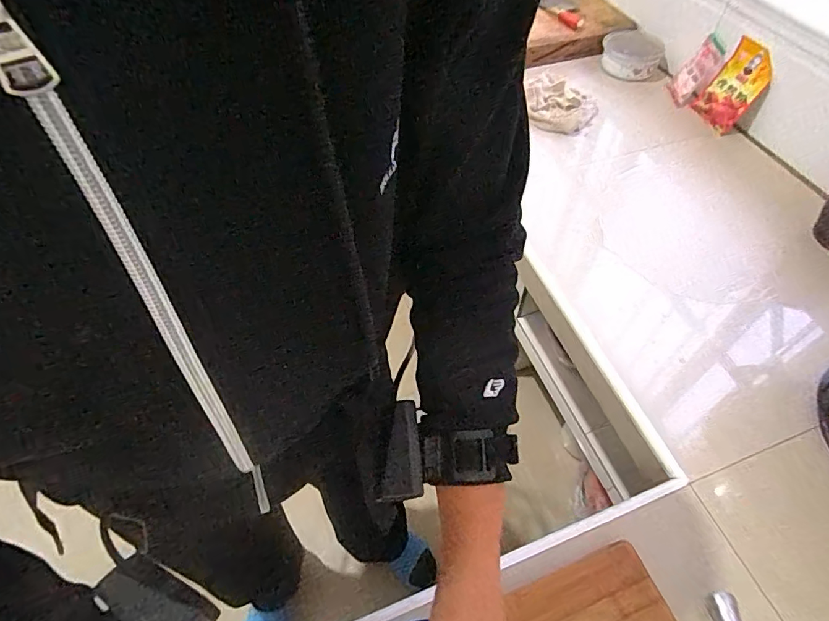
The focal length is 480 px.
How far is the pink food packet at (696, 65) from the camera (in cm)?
98.0
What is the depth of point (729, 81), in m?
0.91
